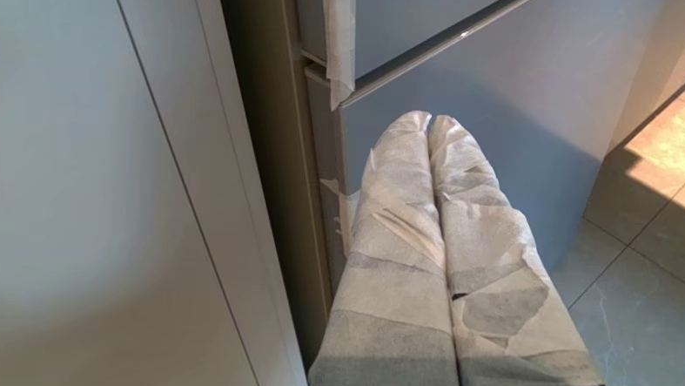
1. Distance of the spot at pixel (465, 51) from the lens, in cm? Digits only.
48.7
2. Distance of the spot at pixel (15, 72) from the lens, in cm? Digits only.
33.2
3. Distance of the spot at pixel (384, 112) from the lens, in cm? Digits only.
45.2
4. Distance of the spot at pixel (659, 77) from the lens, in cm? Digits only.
127.4
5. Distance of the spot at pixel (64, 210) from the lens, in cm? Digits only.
40.7
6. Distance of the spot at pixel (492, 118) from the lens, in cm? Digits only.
59.2
